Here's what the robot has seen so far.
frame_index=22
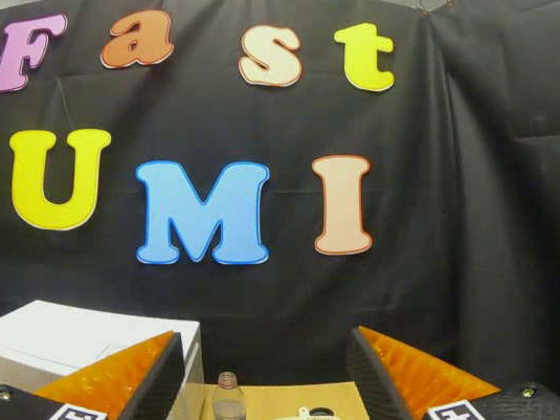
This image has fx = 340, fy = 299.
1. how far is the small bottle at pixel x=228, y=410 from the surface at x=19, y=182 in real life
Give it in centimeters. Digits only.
86.0
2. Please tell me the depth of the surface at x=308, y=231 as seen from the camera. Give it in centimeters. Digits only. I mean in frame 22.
88.7
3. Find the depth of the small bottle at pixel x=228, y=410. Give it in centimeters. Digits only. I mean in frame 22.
48.0
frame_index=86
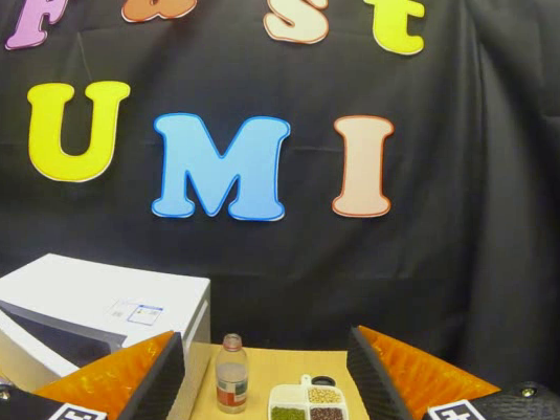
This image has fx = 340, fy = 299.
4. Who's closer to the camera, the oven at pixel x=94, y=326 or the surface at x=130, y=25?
oven at pixel x=94, y=326
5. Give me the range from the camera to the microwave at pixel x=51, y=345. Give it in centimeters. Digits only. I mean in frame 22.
43.4
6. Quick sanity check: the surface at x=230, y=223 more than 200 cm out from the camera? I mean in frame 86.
No
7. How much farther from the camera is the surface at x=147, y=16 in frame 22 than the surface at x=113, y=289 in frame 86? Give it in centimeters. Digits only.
27.3
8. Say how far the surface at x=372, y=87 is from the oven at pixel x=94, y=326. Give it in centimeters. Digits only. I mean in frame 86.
88.0
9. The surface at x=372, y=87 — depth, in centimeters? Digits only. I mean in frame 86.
83.1
